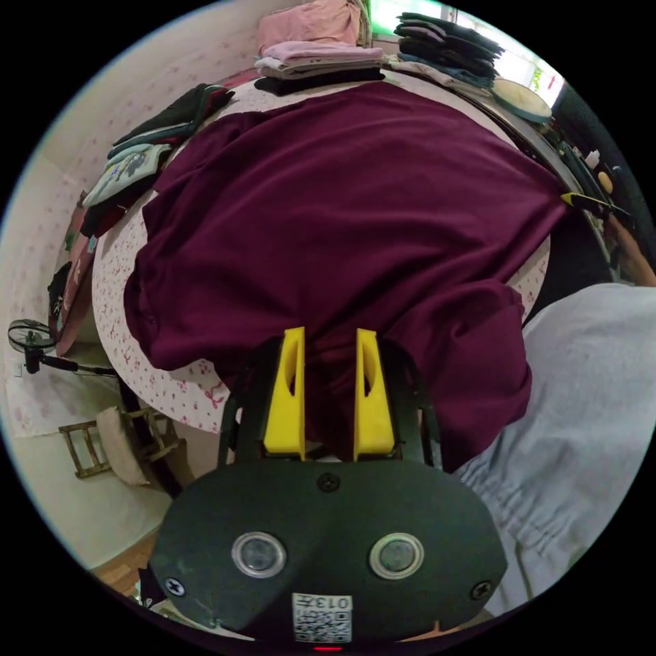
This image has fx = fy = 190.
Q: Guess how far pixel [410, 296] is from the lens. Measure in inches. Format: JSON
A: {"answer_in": 7.2}
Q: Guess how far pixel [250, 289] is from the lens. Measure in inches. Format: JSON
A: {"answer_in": 7.9}
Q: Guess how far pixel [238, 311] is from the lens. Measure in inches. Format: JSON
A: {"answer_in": 7.9}
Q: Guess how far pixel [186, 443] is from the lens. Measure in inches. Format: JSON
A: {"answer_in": 42.4}
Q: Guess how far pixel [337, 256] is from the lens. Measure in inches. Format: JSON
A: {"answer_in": 7.8}
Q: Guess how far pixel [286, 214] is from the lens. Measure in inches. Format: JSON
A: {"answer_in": 8.1}
